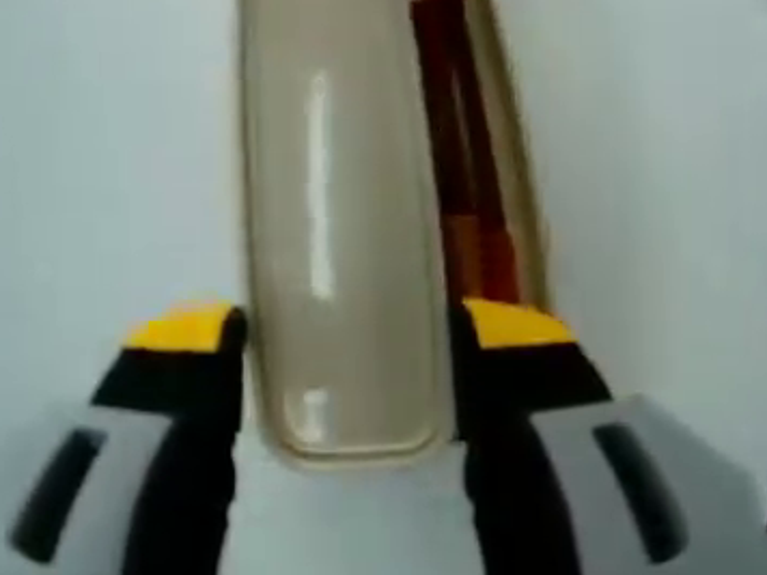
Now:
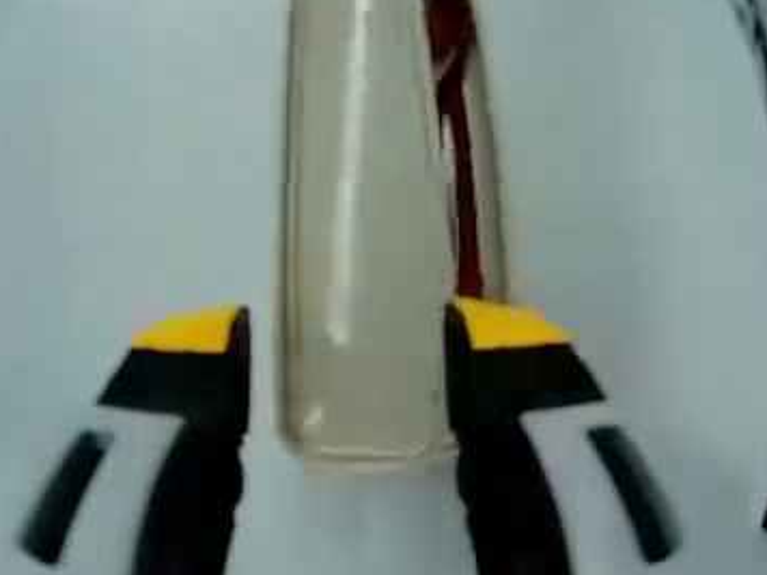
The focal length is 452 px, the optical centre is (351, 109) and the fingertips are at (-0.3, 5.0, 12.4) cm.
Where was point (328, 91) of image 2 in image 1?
[295, 49]
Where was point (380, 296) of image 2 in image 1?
[363, 275]
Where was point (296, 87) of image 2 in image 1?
[250, 51]
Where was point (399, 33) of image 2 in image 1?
out of view
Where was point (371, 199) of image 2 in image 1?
[347, 166]
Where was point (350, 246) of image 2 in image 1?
[326, 221]
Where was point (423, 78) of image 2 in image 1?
[401, 22]
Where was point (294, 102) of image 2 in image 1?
[255, 67]
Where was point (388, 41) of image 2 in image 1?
out of view
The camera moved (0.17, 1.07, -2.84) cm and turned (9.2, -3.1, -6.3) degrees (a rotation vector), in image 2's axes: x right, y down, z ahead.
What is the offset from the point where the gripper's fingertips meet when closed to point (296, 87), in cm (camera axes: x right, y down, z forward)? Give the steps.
In image 1: (250, 51)
Lens distortion: small
Without the rotation = (250, 51) rotated by (-9.2, 3.1, 6.3) degrees = (279, 115)
Shift in y = 115 - 87 = 28 px
Pixels from centre = 115 - 109 = 6 px
Depth = (focal length * move down - pixels from centre * move ahead) / shift = (452 * 1.07 - 6 * (-2.84)) / 28 = (483.64 - (-17.04)) / 28 = 500.68 / 28 = 17.9 cm
Right of the camera = (x - centre x) * depth / focal length = (296 - 351) * 17.9 / 452 = -2.2 cm
Down from the camera = (y - centre y) * depth / focal length = (87 - 109) * 17.9 / 452 = -0.9 cm
Offset = (right, down, depth) - fingertips = (-2.2, -0.9, 17.9) - (-0.3, 5.0, 12.4) = (-1.9, -5.9, 5.5) cm
Would closing now pinch that exact spot? no
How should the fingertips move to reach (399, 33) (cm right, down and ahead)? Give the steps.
In image 1: out of view, so can't triangulate
Depth by eye ~ 18.3 cm
Right of the camera = (x - centre x) * depth / focal length = (399 - 351) * 18.3 / 452 = 1.9 cm
Down from the camera = (y - centre y) * depth / focal length = (33 - 109) * 18.3 / 452 = -3.1 cm
Offset = (right, down, depth) - fingertips = (1.9, -3.1, 18.3) - (-0.3, 5.0, 12.4) = (2.2, -8.1, 5.9) cm
Would closing now pinch that exact spot? no
